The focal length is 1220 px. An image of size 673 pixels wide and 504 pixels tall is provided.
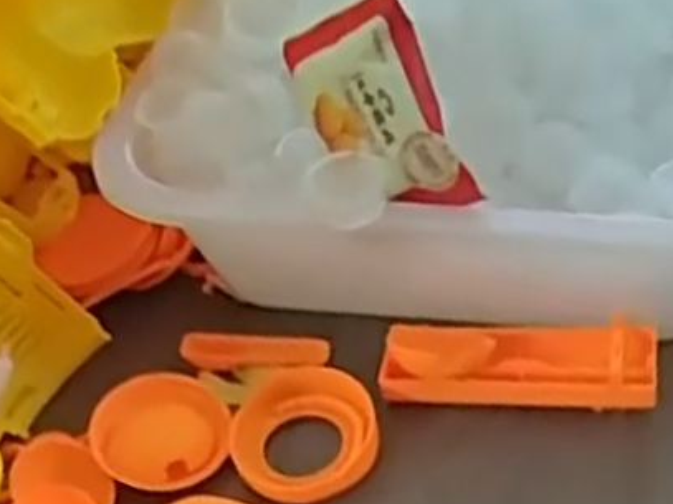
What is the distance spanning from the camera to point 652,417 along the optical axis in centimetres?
46.7

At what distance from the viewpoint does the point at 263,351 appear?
1.713 ft

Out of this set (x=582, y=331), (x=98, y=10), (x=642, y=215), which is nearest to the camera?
(x=642, y=215)

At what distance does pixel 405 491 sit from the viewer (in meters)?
0.465

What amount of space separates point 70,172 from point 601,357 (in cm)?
26.2

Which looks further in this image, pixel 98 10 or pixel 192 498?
pixel 98 10

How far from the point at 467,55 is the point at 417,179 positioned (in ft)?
0.249

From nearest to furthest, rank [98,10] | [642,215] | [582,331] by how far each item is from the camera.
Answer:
[642,215], [582,331], [98,10]

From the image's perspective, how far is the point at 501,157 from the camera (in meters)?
0.479

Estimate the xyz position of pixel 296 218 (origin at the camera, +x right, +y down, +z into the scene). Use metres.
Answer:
(-0.015, -0.012, 0.454)

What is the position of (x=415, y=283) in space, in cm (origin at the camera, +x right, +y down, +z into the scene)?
(3.2, 1.3, 49.4)

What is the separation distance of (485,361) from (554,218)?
8.0 centimetres

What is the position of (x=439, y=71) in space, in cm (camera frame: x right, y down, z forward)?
(4.1, -7.3, 49.2)

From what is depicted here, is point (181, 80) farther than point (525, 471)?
Yes

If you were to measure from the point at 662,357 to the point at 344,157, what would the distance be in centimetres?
15.7

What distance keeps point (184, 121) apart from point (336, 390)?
12.7 centimetres

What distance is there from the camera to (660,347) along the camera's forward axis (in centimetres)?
49.3

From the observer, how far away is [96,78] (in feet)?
1.774

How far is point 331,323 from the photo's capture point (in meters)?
0.542

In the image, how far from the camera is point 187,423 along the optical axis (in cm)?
49.2

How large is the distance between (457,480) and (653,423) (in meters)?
0.079

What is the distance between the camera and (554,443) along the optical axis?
473 millimetres

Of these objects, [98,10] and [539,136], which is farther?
[98,10]
